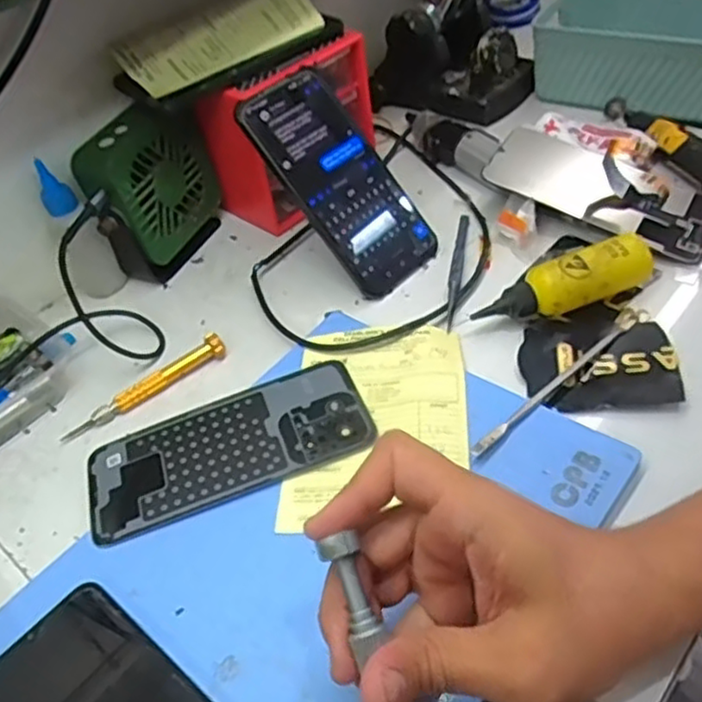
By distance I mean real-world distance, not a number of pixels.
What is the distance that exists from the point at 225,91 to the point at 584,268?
0.280 meters

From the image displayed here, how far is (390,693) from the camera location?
23.9cm

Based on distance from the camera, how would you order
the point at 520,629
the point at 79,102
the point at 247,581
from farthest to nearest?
the point at 79,102, the point at 247,581, the point at 520,629

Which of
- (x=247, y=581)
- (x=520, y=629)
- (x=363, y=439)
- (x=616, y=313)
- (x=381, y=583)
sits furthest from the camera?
(x=616, y=313)

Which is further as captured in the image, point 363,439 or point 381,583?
point 363,439

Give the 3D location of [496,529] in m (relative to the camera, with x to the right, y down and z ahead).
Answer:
(0.053, 0.066, 0.254)

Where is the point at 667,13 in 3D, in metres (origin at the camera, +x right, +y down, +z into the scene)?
(0.300, -0.321, 0.658)

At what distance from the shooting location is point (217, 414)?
0.432 meters

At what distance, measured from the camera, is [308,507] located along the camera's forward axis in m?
0.378

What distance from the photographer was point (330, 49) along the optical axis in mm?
533

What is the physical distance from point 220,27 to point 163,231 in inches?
6.19

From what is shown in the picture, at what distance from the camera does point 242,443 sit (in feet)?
1.348

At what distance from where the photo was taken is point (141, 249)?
0.518 meters

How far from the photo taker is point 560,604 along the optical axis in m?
0.247

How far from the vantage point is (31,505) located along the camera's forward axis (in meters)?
0.413

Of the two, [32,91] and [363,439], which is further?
[32,91]

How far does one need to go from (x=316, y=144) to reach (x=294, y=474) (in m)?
0.244

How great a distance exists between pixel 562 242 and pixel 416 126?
0.190 m

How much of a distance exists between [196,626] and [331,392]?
155 millimetres

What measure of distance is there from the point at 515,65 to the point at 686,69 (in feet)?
0.518

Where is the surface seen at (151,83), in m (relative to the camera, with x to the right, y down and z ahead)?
(-0.142, -0.190, 0.492)

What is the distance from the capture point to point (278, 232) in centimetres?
57.2

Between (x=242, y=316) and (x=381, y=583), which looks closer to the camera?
(x=381, y=583)
